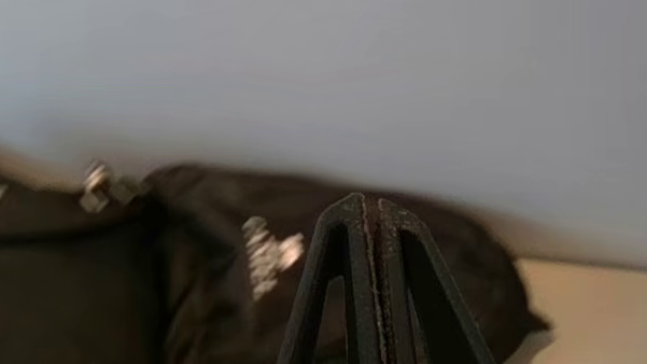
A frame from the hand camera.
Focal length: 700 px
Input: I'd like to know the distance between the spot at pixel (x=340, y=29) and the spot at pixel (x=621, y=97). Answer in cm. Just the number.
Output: 26.7
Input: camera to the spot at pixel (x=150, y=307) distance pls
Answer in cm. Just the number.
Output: 70.1
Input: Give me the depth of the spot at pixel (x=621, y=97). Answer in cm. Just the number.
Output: 65.9
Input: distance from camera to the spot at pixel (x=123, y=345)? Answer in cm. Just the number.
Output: 63.7
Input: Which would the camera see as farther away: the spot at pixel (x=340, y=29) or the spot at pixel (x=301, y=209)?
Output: spot at pixel (x=301, y=209)
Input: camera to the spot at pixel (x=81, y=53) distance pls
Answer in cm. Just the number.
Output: 71.1
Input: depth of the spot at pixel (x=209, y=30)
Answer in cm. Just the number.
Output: 66.6
